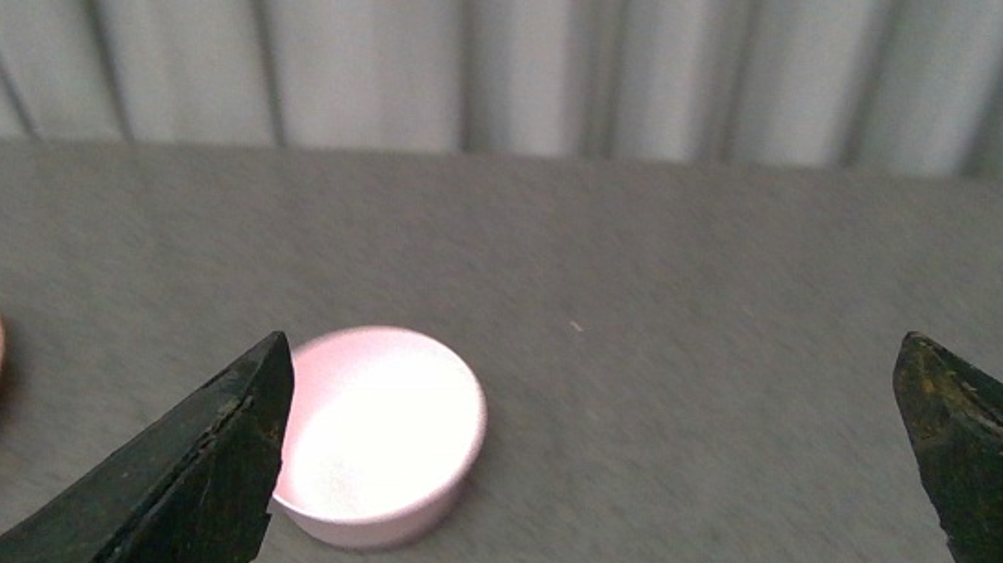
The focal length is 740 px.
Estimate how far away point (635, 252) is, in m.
0.58
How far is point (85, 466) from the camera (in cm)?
40.4
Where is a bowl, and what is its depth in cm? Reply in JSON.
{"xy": [385, 425], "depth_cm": 43.2}
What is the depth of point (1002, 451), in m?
0.08
